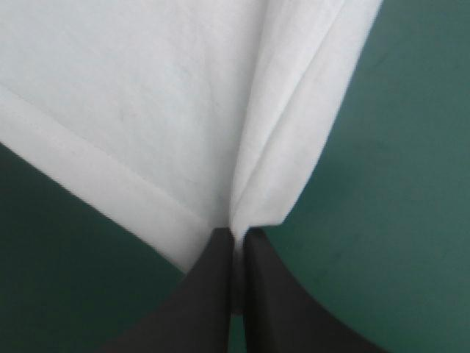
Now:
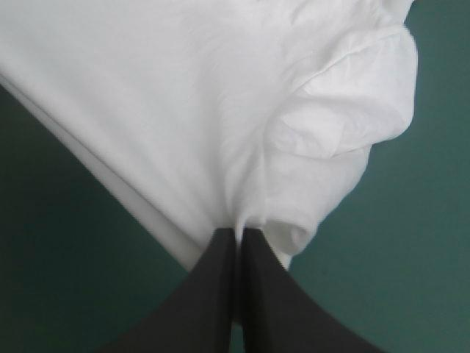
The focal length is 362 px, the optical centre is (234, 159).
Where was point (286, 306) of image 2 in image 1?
on the gripper
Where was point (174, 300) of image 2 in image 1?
on the gripper
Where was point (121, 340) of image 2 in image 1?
on the gripper
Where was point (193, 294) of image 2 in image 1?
on the gripper
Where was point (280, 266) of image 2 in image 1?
on the gripper
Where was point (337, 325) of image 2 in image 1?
on the gripper
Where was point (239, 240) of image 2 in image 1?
on the gripper
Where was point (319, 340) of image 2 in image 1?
on the gripper
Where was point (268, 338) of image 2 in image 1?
on the gripper
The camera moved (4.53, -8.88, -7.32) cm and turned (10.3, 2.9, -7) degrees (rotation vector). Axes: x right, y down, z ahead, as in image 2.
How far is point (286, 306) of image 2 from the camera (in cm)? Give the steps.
Match in image 1: it moves with the camera, so can't triangulate
Estimated depth ≈ 7.6 cm
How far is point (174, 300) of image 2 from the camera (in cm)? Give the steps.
Match in image 1: it moves with the camera, so can't triangulate
Estimated depth ≈ 7.7 cm
